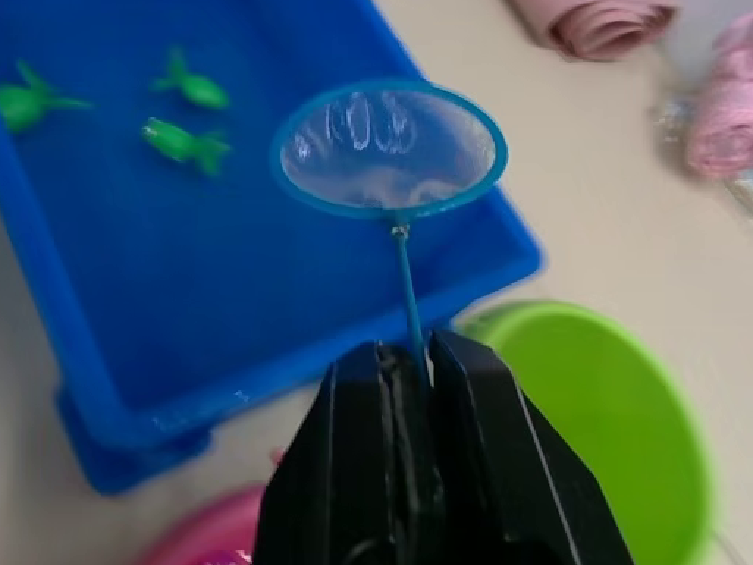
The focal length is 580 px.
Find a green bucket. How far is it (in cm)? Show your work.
Location: (574, 341)
Endpoints: (530, 302), (706, 554)
Size in pixels = √((706 - 530)² + (554 - 302)²) = 307 px
Real size ≈ 11.6 cm
Depth = focal length × real size / size in pixels = 580 × 11.6 / 307 = 21.9 cm
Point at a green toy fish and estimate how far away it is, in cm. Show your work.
Location: (198, 88)
Endpoints: (168, 69), (228, 99)
Size in pixels = √((228 - 168)² + (99 - 69)²) = 67 px
Real size ≈ 3.5 cm
Depth = focal length × real size / size in pixels = 580 × 3.5 / 67 = 30.3 cm
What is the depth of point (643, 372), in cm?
24.1
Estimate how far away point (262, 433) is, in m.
0.256
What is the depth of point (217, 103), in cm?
31.1
